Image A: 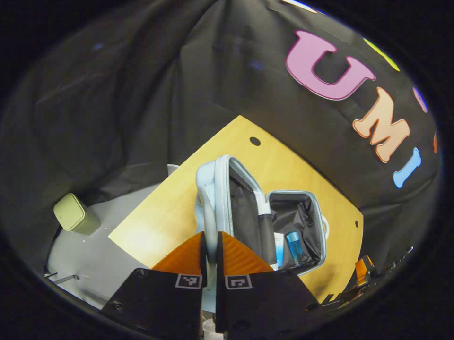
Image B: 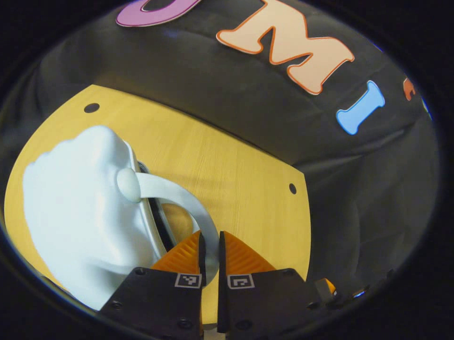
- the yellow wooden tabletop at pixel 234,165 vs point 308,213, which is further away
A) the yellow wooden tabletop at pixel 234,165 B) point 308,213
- B
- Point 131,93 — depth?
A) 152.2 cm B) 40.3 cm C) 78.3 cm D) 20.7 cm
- B
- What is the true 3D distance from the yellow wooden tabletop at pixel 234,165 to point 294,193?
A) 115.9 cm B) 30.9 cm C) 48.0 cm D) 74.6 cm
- B
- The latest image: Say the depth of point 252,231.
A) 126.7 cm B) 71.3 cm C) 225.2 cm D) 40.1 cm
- D
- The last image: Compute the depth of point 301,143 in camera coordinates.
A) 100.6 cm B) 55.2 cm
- B
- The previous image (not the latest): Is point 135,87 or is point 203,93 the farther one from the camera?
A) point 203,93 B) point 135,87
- A
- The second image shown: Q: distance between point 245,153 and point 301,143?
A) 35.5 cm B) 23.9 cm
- B
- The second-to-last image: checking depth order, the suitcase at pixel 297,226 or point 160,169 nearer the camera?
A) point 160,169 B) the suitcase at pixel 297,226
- B
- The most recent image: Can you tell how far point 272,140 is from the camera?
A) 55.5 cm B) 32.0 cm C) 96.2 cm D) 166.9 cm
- A
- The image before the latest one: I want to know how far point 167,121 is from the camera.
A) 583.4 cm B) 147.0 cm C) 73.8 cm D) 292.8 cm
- C
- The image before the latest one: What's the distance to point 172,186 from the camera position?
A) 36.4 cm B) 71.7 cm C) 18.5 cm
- A
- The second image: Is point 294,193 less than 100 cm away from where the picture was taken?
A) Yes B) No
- A
